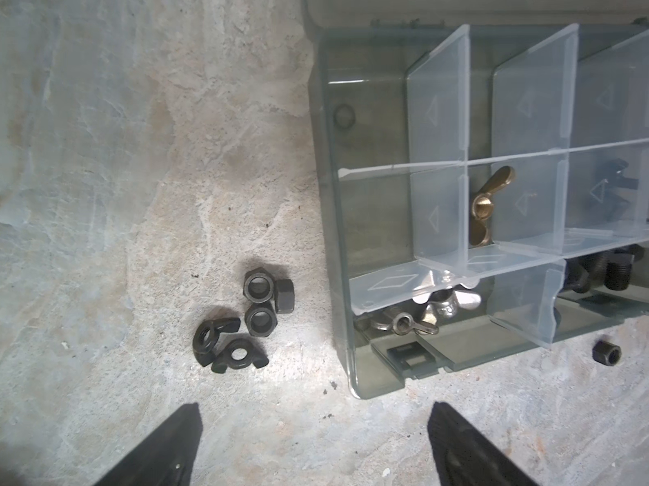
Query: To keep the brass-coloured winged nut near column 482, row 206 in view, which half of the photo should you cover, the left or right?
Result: left
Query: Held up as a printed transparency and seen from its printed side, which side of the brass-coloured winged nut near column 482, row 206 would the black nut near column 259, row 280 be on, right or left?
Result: left
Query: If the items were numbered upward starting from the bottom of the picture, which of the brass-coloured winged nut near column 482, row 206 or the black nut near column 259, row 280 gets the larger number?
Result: the brass-coloured winged nut
